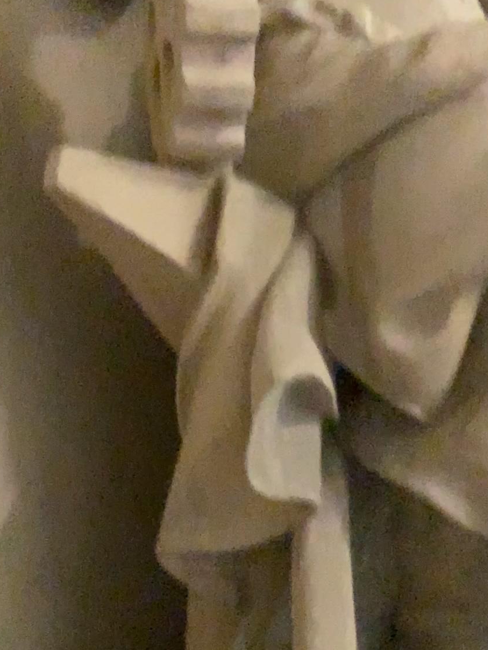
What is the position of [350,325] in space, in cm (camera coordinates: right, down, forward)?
(18, 0, 161)

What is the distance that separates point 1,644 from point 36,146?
103 cm

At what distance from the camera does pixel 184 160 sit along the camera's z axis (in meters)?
1.66

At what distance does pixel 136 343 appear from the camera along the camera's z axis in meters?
2.25

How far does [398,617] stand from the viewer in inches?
64.2

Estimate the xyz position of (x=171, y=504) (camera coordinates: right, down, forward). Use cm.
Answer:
(-13, 31, 161)

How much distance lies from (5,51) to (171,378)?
2.66 feet

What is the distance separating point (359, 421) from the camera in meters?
1.60

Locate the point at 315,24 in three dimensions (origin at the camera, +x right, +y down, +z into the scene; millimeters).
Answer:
(144, -597, 1939)

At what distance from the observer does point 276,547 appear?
160 cm

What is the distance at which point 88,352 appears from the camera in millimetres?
2141

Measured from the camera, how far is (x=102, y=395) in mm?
2163

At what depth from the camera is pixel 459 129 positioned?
1.54m

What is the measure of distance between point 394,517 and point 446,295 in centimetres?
45

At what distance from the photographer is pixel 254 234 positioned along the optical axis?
166 cm
